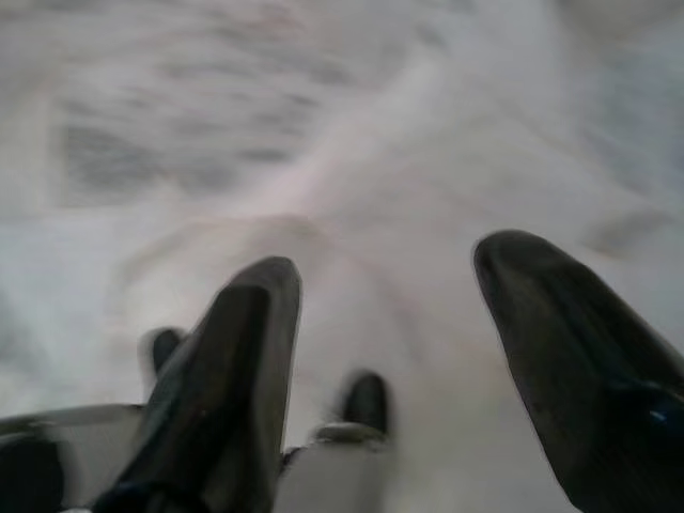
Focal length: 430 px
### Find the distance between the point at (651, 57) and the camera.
About 72.3cm

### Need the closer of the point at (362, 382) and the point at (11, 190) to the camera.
The point at (362, 382)

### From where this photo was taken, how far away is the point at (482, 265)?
About 9.5cm

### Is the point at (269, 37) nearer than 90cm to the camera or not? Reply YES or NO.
YES

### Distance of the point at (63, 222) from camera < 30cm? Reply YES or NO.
NO

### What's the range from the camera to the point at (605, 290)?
About 6.8cm

